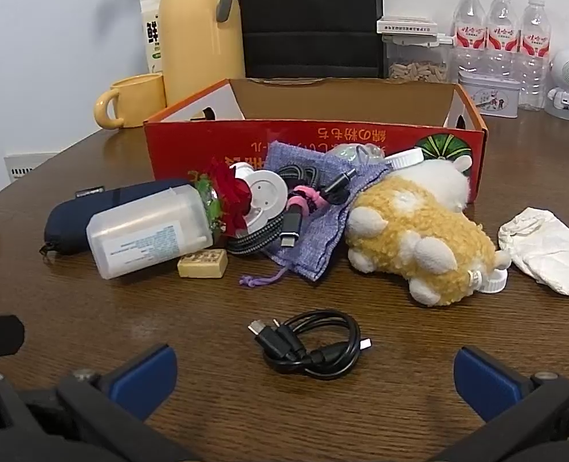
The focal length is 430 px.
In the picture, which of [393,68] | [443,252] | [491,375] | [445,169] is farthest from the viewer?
[393,68]

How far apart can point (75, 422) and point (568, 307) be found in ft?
0.921

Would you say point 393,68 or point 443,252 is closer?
point 443,252

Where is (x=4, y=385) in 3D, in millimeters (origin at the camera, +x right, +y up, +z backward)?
(-62, -33, -74)

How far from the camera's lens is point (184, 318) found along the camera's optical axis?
10.17 inches

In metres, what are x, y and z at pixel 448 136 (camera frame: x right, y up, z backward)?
(0.137, 0.081, -0.335)

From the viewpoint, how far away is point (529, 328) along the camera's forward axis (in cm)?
22.3

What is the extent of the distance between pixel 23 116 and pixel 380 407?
4.458 ft

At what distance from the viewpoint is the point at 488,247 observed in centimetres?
22.9

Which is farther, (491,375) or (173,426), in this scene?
(173,426)

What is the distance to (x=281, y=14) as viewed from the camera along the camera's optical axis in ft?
2.271

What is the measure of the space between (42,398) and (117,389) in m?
0.023

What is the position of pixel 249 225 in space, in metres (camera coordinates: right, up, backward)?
(-0.025, 0.004, -0.299)

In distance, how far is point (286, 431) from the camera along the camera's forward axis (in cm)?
18.4

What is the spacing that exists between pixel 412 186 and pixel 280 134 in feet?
0.487

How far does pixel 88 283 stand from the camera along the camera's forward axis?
298mm

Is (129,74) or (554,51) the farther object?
(129,74)

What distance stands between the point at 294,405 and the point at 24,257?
28.9 centimetres

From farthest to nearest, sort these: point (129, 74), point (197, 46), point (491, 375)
point (129, 74)
point (197, 46)
point (491, 375)

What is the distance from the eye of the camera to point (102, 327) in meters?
0.255

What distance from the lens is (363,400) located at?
0.195m

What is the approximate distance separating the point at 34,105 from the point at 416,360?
4.238 ft

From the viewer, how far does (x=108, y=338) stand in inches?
9.71
